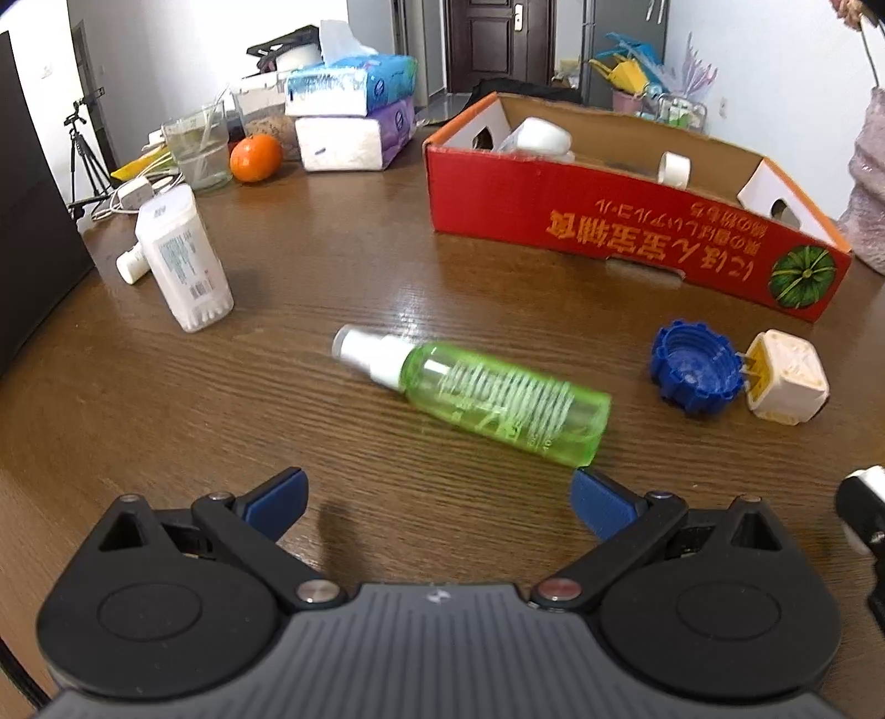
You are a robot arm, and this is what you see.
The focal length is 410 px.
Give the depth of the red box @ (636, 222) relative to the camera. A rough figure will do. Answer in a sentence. The red box @ (636, 222) is at a depth of 24 centimetres.
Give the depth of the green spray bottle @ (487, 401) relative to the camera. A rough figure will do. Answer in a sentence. The green spray bottle @ (487, 401) is at a depth of 17 centimetres.
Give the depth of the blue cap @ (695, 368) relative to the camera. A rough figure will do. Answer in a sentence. The blue cap @ (695, 368) is at a depth of 19 centimetres.
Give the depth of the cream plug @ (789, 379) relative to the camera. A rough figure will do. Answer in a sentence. The cream plug @ (789, 379) is at a depth of 16 centimetres.
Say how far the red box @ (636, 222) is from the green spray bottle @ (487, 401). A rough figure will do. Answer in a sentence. The vector from the red box @ (636, 222) to the green spray bottle @ (487, 401) has a length of 17 centimetres.
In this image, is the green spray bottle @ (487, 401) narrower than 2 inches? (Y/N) Y
